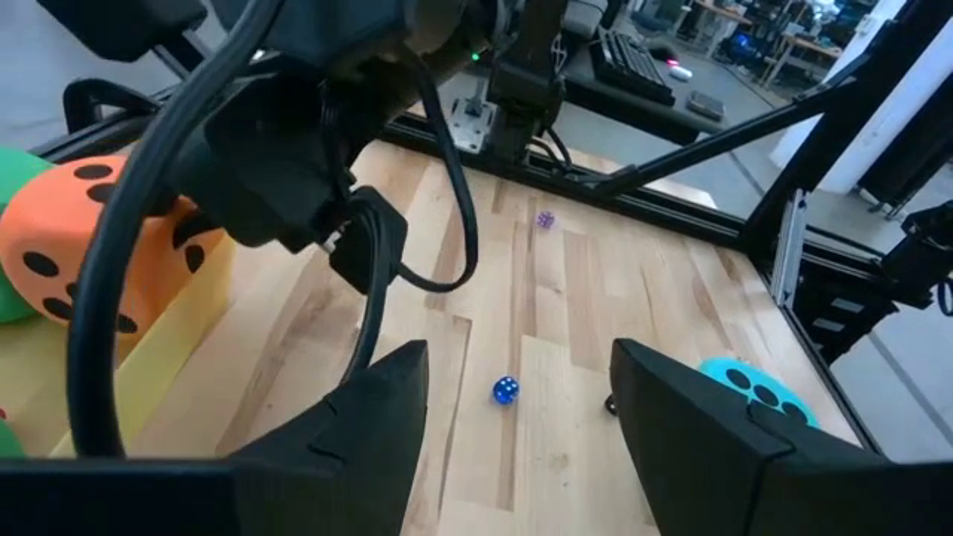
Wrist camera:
Were this image turned on its side counterclockwise, would the orange die at x=51, y=215 be shown below or above the small blue die at x=504, y=387?
Answer:
below
Numbering them 1 and 2 from the right in this photo, which gets number 1, the orange die at x=51, y=215 or the small blue die at x=504, y=387?
Answer:
the small blue die
